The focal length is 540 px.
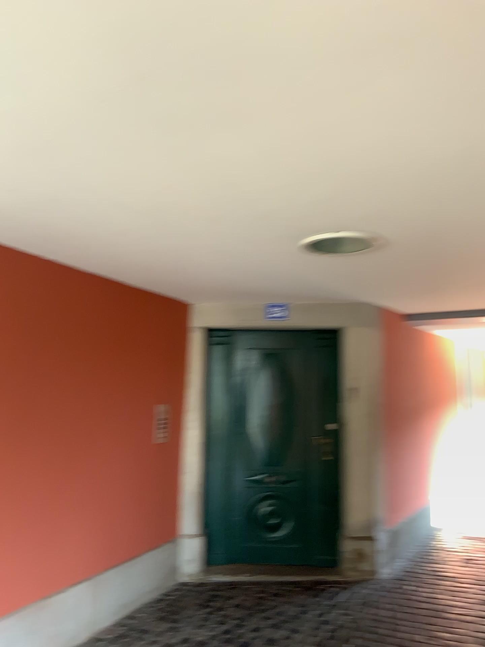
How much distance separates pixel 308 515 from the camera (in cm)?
425

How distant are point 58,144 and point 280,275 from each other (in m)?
1.88

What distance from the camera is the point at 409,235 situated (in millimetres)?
2443

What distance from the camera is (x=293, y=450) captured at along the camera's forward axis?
14.2 feet

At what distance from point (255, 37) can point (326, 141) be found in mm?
502

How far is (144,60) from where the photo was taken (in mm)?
1174

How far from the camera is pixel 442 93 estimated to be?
1.31 m

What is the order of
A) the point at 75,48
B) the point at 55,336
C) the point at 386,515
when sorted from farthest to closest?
the point at 386,515, the point at 55,336, the point at 75,48

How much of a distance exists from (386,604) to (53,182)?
3.24 m

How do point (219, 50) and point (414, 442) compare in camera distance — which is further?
point (414, 442)

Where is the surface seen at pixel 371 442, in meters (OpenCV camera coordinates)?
(0.98, 0.92, 4.13)

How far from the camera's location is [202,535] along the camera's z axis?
4.11 metres

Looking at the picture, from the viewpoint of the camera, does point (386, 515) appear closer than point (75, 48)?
No

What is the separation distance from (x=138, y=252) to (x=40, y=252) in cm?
51

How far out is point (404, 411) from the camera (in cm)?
467

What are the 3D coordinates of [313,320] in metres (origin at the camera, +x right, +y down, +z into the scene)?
(0.56, -0.01, 4.36)

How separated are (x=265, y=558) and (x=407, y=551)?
46.3 inches

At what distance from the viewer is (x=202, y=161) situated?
1.69 meters

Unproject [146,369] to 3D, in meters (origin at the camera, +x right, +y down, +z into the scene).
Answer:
(-0.67, 0.33, 3.73)

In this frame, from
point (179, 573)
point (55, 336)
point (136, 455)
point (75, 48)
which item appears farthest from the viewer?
point (179, 573)

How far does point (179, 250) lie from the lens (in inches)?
107

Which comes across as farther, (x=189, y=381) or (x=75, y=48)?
(x=189, y=381)

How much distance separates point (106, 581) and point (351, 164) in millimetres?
2810
